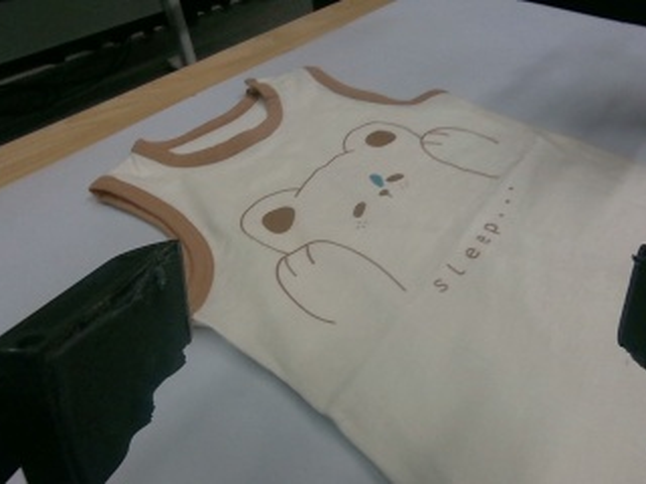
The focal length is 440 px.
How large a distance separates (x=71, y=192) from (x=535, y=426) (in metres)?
0.320

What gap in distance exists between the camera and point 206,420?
0.641 ft

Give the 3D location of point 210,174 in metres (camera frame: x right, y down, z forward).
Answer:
(-0.079, -0.048, 0.320)

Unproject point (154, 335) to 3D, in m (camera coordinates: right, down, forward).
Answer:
(-0.028, 0.016, 0.076)

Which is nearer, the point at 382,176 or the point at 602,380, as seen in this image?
the point at 602,380

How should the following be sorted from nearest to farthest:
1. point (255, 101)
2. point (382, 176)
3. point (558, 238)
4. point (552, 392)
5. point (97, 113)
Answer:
point (552, 392) → point (558, 238) → point (382, 176) → point (255, 101) → point (97, 113)

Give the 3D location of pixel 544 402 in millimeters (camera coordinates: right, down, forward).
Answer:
(97, 71, 184)

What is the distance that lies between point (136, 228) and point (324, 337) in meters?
0.148

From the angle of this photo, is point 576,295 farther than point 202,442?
Yes

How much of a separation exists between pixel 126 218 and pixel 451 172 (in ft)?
0.719

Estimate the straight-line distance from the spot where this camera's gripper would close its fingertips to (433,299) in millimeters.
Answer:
123

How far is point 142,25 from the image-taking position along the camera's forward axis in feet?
6.630

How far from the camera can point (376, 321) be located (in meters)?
0.221

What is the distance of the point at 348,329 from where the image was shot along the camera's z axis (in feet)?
0.719

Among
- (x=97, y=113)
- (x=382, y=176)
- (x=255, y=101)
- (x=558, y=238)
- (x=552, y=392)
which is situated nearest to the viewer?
(x=552, y=392)

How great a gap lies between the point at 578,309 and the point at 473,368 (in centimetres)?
6.8

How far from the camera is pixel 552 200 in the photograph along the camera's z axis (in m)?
0.271

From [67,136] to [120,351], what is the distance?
1.361 ft

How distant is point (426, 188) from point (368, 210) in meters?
0.046

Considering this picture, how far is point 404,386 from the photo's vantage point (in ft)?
0.641

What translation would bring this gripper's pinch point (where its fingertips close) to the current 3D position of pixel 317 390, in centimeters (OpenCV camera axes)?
(-2.2, 5.9, 8.6)

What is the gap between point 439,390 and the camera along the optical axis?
0.192 m

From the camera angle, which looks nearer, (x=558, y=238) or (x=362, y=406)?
(x=362, y=406)

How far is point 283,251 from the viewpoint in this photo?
0.856 feet

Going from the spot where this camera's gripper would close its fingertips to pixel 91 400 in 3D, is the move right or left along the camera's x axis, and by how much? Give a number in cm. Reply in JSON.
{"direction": "left", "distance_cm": 5.2}

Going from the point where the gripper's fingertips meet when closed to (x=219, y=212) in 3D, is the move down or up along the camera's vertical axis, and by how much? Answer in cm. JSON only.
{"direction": "up", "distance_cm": 2.6}

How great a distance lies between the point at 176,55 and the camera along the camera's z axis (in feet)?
6.488
